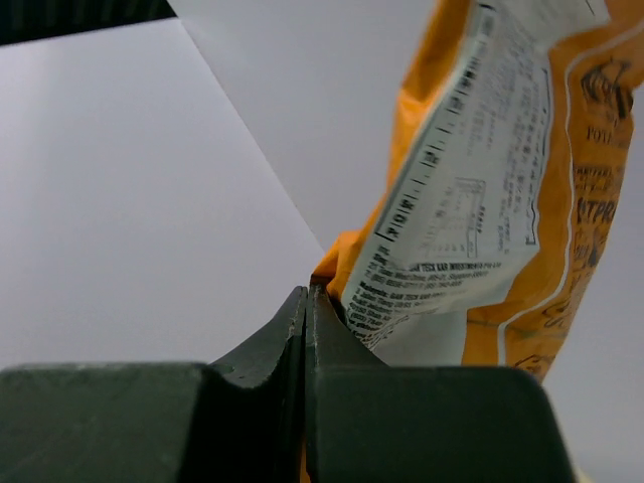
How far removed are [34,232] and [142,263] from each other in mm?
121

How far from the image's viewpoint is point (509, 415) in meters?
0.031

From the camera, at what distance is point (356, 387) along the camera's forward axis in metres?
0.033

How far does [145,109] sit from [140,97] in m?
0.020

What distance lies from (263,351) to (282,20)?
534mm

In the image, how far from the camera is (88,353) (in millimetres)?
450

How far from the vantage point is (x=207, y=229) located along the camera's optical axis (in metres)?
0.572

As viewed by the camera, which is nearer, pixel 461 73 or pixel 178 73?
pixel 461 73

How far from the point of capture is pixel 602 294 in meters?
0.423

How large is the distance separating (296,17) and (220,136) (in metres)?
0.214

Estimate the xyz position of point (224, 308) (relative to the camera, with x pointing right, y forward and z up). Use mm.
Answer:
(-139, 559, -90)

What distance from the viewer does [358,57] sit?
0.475m

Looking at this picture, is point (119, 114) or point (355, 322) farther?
point (119, 114)

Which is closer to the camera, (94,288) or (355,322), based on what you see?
(355,322)

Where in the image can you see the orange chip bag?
[483,181]

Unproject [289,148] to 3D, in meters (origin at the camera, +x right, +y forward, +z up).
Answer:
(-0.054, 0.621, 0.150)

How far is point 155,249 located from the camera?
52.4 centimetres

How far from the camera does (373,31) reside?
0.449 meters
